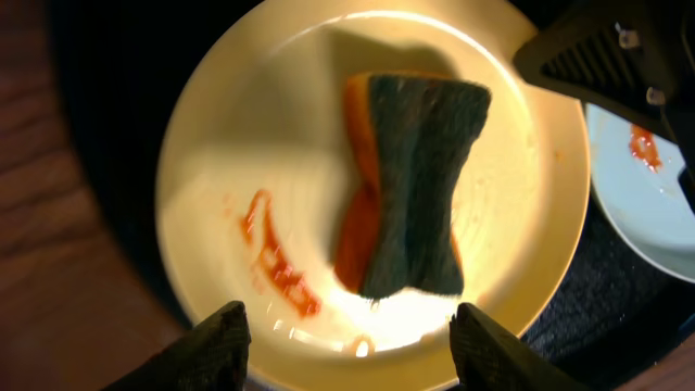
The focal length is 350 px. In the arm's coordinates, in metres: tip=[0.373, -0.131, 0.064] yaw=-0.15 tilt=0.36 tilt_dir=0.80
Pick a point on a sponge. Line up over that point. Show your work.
Sponge: at (416, 113)
Where the gripper would land: (316, 245)
Gap right in the image ≈ 0.033 m
Gap up in the image ≈ 0.058 m
Image right, in the arm's axes = (cos(yaw), sin(yaw)) = (cos(-0.15), sin(-0.15)) = (0.989, -0.149)
Image up, in the arm's axes = (-sin(yaw), cos(yaw)) = (0.149, 0.989)
Move = gap right · image right + gap up · image up = 0.033 · (0.989, -0.149) + 0.058 · (0.149, 0.989) = (0.041, 0.052) m
Goal = tip + move = (0.373, -0.131) + (0.041, 0.052) = (0.414, -0.079) m
Length of the move = √(0.041² + 0.052²) = 0.066 m
Lined up to begin with (within 0.02 m)? 0.066 ≥ 0.02, so no
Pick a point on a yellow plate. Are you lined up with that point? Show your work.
Yellow plate: at (254, 140)
Where the gripper would land: (316, 245)
Gap right in the image ≈ -0.025 m
Gap up in the image ≈ 0.048 m
Image right, in the arm's axes = (cos(yaw), sin(yaw)) = (cos(-0.15), sin(-0.15)) = (0.989, -0.149)
Image up, in the arm's axes = (-sin(yaw), cos(yaw)) = (0.149, 0.989)
Move = gap right · image right + gap up · image up = -0.025 · (0.989, -0.149) + 0.048 · (0.149, 0.989) = (-0.018, 0.051) m
Goal = tip + move = (0.373, -0.131) + (-0.018, 0.051) = (0.355, -0.080) m
Length of the move = √((-0.018)² + 0.051²) = 0.054 m
Lined up (within 0.02 m)? 0.054 ≥ 0.02, so no
